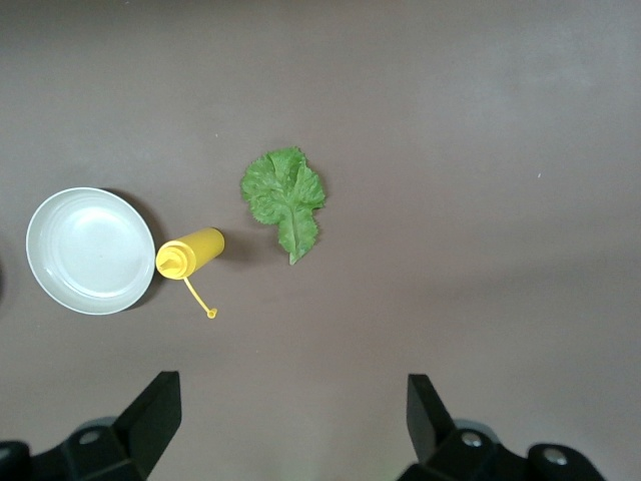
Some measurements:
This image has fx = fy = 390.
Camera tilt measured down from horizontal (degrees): 79
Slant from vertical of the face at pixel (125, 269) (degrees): 89
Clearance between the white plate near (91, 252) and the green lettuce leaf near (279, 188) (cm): 16
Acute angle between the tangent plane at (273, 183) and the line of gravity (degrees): 85
